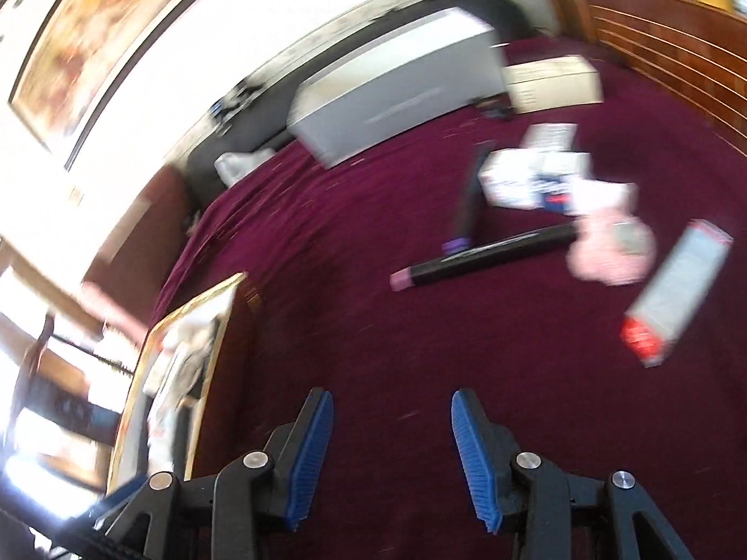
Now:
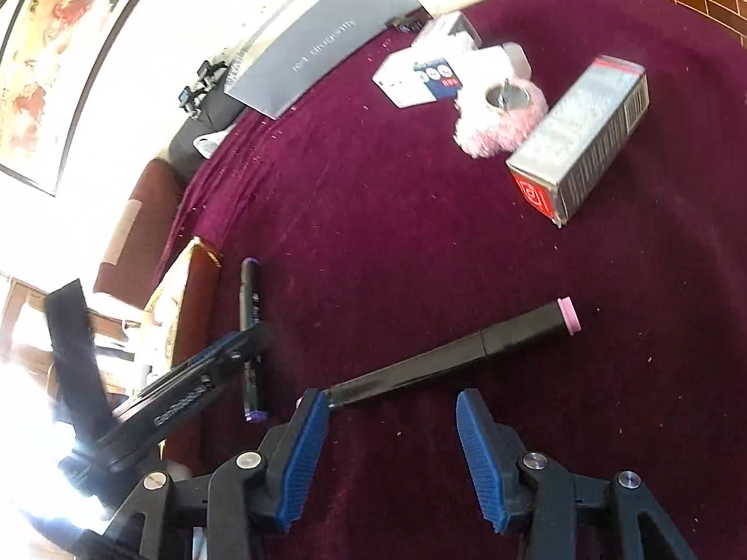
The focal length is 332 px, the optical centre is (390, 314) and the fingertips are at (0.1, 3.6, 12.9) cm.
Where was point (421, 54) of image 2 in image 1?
[537, 161]
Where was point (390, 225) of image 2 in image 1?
[494, 330]
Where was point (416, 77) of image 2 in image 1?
[529, 183]
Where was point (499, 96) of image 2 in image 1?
[620, 235]
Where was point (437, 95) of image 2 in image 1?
[537, 205]
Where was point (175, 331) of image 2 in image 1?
[201, 369]
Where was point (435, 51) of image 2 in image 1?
[551, 164]
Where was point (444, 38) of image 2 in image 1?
[559, 153]
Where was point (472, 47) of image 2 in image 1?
[589, 172]
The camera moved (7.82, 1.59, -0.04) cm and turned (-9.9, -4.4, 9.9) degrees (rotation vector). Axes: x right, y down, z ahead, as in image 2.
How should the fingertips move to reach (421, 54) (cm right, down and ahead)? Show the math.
Same point in image 1: (537, 161)
Lens distortion: too large to triangulate
Estimated depth ≈ 17.7 cm
Right of the camera ≈ 2.2 cm
Down from the camera ≈ -18.0 cm
From the fingertips = (right, down, depth) - fingertips = (2.2, -18.0, 17.7) - (0.1, 3.6, 12.9) = (2.1, -21.6, 4.8) cm
Between the fingers? no
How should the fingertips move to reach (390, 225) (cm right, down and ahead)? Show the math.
Same point in image 1: (494, 330)
Lens distortion: small
Corrected for the turn = (494, 330) rotated by (9.9, 4.4, -9.9) degrees = (520, 251)
Disparity in x = 520 - 390 = 130 px
Pixels from centre = 520 - 390 = 130 px
Depth = (focal length * move right - pixels from centre * move ahead) / disparity = (332 * 7.82 - 130 * (-0.04)) / 130 = (2596.24 - (-5.2)) / 130 = 2601.44 / 130 = 20.0 cm
Right of the camera = (x - centre x) * depth / focal length = (390 - 390) * 20.0 / 332 = 0.0 cm
Down from the camera = (y - centre y) * depth / focal length = (225 - 314) * 20.0 / 332 = -5.4 cm
From the fingertips = (right, down, depth) - fingertips = (0.0, -5.4, 20.0) - (0.1, 3.6, 12.9) = (-0.1, -9.0, 7.1) cm
Between the fingers? no
